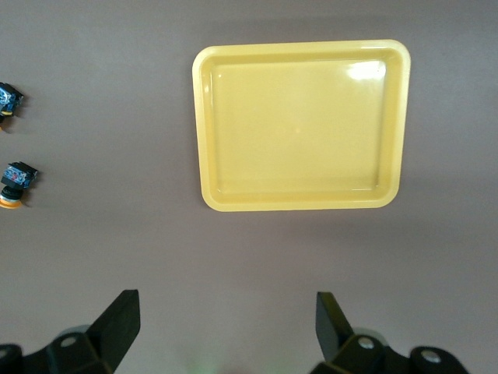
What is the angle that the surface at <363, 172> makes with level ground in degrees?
1
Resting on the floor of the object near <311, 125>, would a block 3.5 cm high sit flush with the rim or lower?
no
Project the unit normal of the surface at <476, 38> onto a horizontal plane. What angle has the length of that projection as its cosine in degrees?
90
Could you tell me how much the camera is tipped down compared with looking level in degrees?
75
